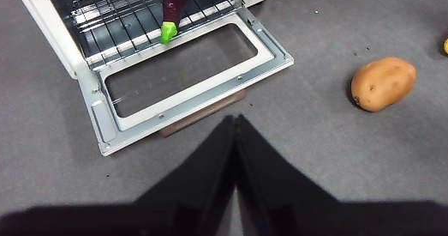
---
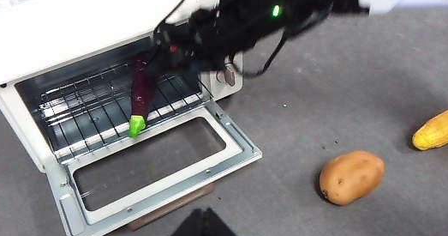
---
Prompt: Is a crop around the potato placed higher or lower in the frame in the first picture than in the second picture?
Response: Higher

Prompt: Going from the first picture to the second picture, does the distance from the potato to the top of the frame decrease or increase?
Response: Increase

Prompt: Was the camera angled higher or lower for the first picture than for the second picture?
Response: Lower

